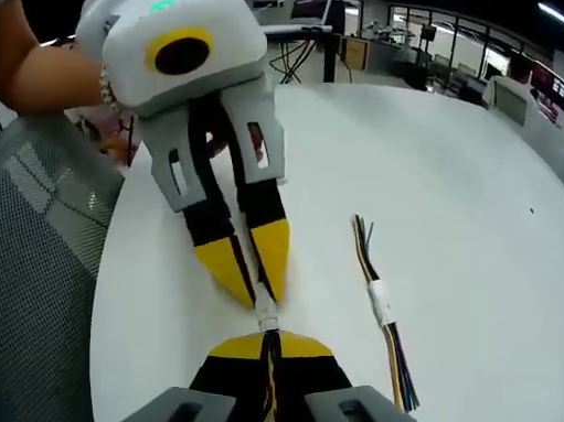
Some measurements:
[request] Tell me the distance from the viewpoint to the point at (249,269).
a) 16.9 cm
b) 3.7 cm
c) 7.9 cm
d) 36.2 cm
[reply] a
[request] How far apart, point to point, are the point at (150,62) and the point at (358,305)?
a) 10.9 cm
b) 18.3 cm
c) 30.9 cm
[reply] b
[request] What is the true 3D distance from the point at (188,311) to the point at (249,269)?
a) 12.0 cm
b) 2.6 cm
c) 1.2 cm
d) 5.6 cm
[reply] d
